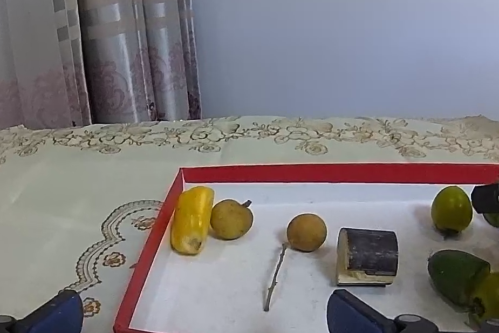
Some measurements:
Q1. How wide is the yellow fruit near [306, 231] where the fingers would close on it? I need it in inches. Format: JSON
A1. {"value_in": 1.1}

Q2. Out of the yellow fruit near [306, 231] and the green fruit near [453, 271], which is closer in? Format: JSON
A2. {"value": "green fruit"}

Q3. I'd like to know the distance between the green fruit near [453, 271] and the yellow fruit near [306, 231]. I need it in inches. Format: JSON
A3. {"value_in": 4.0}

